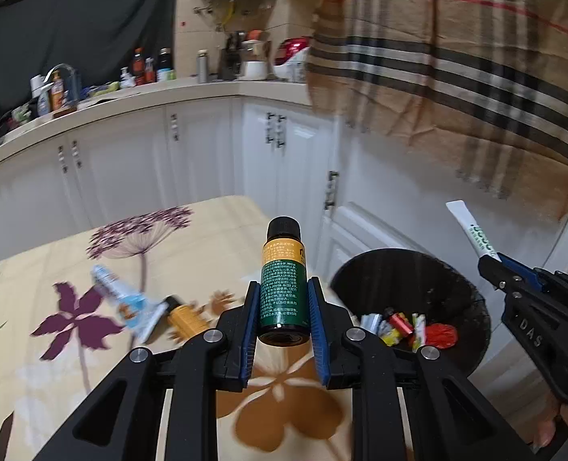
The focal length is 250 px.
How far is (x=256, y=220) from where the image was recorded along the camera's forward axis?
13.42 inches

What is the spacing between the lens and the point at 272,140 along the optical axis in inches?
33.70

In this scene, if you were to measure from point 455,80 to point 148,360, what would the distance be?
46.6cm

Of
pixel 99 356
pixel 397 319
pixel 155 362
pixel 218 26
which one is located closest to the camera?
pixel 155 362

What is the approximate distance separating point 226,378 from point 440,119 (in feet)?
1.448

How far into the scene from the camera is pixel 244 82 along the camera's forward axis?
2.901ft

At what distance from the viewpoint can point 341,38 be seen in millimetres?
424

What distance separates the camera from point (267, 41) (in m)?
1.160

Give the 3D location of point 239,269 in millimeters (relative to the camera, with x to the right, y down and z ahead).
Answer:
(-48, 42, 263)

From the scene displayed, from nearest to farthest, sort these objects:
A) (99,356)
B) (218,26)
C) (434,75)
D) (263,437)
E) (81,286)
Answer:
(263,437) → (99,356) → (81,286) → (434,75) → (218,26)

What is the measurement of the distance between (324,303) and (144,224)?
0.317 metres

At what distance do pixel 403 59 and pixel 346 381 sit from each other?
0.477 metres

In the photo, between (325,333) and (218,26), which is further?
(218,26)

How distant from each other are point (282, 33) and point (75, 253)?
1.430 meters

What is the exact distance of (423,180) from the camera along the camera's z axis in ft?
1.439

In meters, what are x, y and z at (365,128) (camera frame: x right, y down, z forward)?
(0.167, -0.210, 0.458)

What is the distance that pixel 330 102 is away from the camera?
1.706 feet

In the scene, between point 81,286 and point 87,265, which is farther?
point 87,265

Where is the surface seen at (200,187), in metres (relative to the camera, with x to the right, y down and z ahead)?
(-0.395, -0.206, 1.116)

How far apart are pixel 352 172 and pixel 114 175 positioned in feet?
3.022

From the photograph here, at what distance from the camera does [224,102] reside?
950 mm

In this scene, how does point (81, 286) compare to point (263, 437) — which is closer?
point (263, 437)

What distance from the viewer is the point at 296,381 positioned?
0.543 feet
